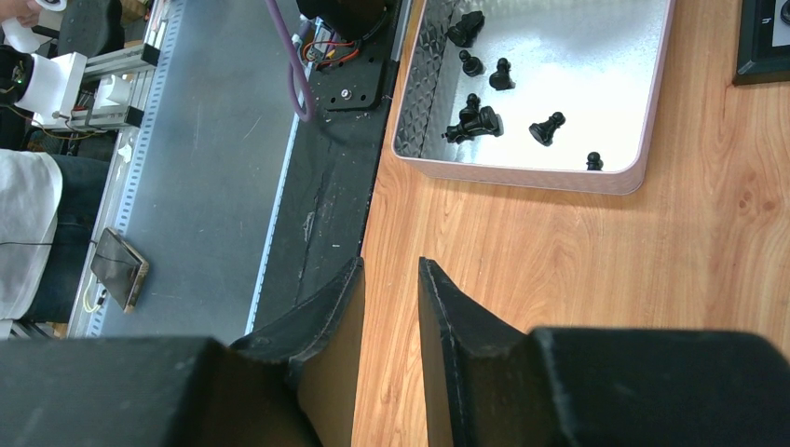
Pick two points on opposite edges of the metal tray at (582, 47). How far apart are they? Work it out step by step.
Real size ≈ 17.9 cm
Opposite edges: (409, 74), (657, 99)
Size in the image = √((657 - 409)² + (99 - 74)²) = 249 px
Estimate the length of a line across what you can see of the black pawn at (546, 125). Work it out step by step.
Real size ≈ 2.4 cm
Opposite edges: (537, 140), (555, 112)
Size in the image = √((555 - 537)² + (140 - 112)²) = 33 px
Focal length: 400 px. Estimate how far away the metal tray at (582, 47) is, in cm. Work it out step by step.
Distance = focal length · real size / size in the image = 400 · 17.9 / 249 = 28.8 cm
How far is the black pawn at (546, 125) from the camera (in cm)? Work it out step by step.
Distance = focal length · real size / size in the image = 400 · 2.4 / 33 = 29.1 cm
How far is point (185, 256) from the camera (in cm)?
52.5
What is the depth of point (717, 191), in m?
0.239
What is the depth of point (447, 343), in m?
0.073
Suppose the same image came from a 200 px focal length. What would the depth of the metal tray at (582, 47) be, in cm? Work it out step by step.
Distance = focal length · real size / size in the image = 200 · 17.9 / 249 = 14.4 cm
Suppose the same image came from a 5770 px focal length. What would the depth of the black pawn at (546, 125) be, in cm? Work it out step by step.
Distance = focal length · real size / size in the image = 5770 · 2.4 / 33 = 419.6 cm
